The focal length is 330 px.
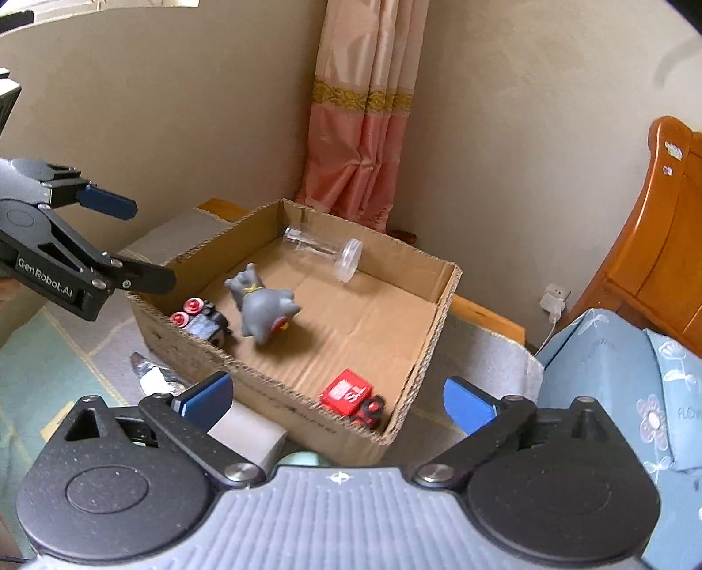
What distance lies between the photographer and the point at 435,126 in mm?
909

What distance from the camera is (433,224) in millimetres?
1080

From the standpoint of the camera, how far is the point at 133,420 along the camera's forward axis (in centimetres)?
7.1

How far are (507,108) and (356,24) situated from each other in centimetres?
50.3

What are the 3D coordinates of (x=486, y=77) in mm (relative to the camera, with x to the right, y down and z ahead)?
(395, -601, 760)

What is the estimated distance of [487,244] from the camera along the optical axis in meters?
1.021

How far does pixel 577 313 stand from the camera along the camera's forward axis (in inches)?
32.12

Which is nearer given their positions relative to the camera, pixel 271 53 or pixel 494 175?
pixel 271 53

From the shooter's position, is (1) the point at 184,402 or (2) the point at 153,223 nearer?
(1) the point at 184,402

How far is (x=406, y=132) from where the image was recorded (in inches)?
37.82

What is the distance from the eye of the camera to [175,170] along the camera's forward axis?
502 mm

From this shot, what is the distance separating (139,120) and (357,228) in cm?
37.8

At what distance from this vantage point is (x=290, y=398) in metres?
0.203

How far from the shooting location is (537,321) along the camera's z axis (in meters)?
1.054

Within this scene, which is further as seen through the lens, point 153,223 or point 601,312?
point 601,312

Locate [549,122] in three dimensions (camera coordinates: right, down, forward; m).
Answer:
(0.569, -0.469, 0.737)

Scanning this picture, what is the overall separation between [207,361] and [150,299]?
101 millimetres

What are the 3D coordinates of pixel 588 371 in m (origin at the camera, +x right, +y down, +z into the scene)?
(0.552, 0.192, 0.601)

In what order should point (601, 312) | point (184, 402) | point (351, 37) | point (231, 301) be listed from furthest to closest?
point (601, 312) → point (351, 37) → point (231, 301) → point (184, 402)

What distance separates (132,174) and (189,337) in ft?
1.218

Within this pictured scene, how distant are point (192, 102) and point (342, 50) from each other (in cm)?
33.9

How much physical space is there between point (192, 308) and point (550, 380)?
88.9 cm

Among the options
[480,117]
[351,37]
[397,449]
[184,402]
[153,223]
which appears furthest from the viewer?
[480,117]
